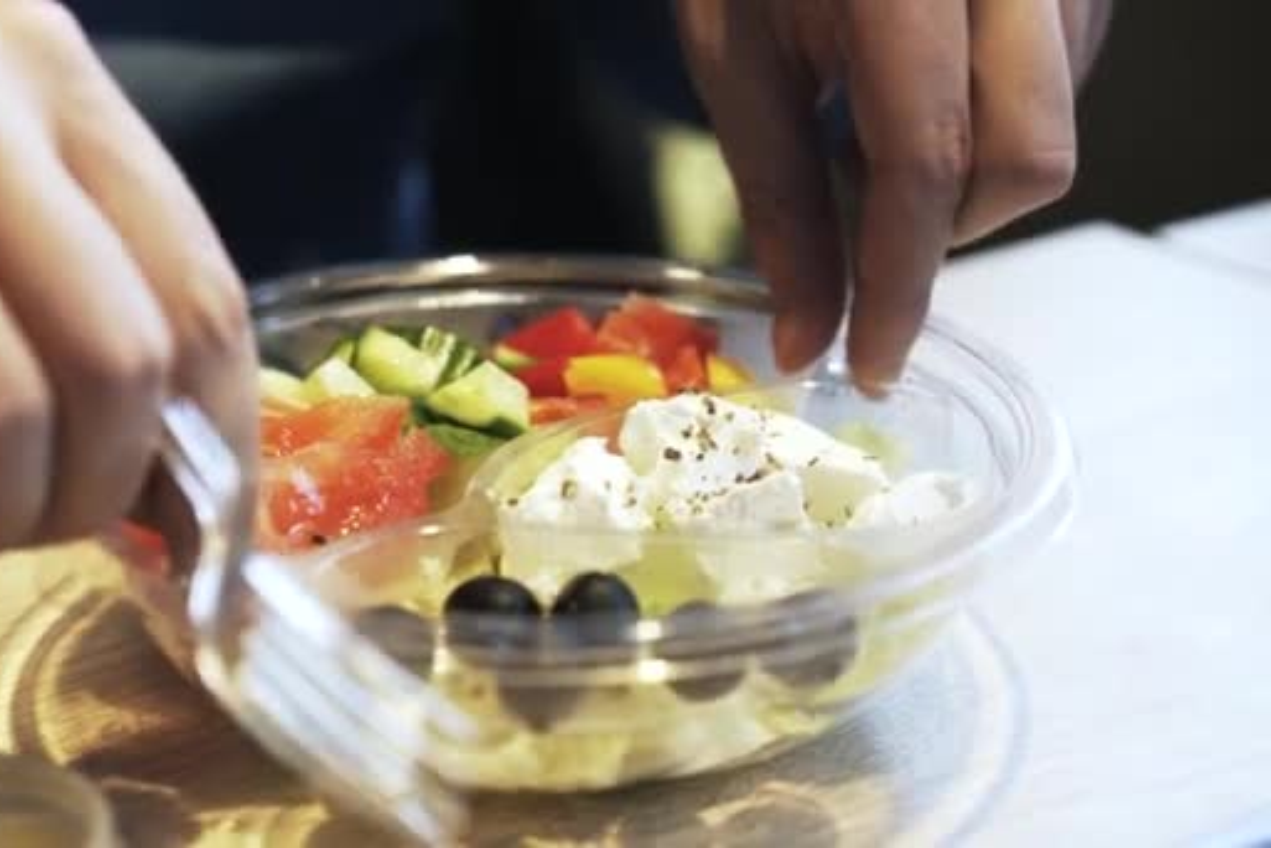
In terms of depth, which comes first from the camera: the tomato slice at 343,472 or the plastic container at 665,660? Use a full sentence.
Measured from the camera, the closer of the tomato slice at 343,472 and the plastic container at 665,660 is the plastic container.
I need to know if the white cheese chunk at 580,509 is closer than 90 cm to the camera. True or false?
true
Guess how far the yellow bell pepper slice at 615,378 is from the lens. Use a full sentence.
Relative to the camera, the yellow bell pepper slice at 615,378 sits at a depth of 68.2 cm.
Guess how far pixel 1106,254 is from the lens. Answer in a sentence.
The distance from the camera to pixel 1106,254 comes out to 84.6 cm.
